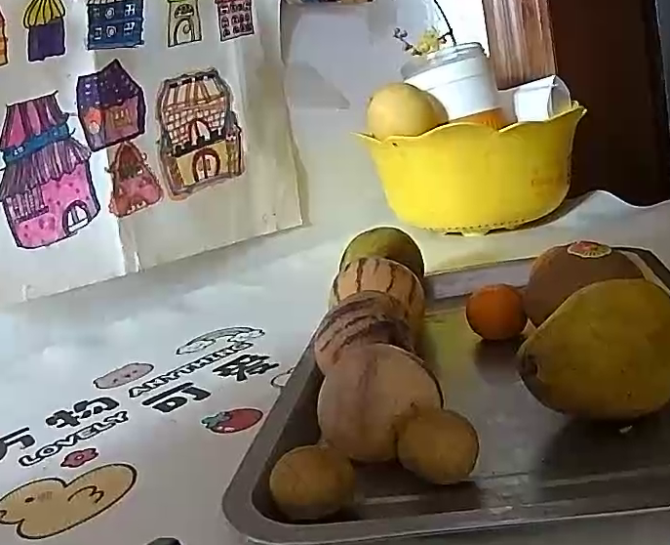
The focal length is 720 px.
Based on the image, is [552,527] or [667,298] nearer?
[552,527]

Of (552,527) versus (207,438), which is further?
(207,438)

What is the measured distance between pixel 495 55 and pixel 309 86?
0.664 feet

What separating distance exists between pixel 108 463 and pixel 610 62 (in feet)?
2.239

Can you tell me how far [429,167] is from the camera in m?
0.596

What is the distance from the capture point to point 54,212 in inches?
20.94

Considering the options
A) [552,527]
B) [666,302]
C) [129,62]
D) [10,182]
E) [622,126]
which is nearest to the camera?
[552,527]

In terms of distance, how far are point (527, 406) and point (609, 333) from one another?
0.063 meters

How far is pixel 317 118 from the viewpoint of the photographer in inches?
27.29

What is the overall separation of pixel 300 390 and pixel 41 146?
32.4cm

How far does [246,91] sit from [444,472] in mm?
470

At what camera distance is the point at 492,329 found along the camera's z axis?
0.378m

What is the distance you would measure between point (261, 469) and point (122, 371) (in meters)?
0.220

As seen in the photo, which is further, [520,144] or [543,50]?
[543,50]

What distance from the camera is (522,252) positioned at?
0.560 metres

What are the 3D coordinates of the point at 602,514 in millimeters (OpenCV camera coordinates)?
(77, 69, 194)

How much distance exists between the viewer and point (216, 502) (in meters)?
0.271

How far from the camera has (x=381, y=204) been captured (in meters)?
0.749

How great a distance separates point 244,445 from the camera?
317 millimetres

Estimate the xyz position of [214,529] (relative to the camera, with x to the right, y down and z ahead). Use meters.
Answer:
(-0.045, 0.091, 0.251)

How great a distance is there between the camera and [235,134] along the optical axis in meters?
0.632

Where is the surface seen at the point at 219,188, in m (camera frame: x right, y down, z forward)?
(-0.099, -0.072, 0.623)

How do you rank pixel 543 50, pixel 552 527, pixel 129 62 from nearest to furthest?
pixel 552 527 < pixel 129 62 < pixel 543 50
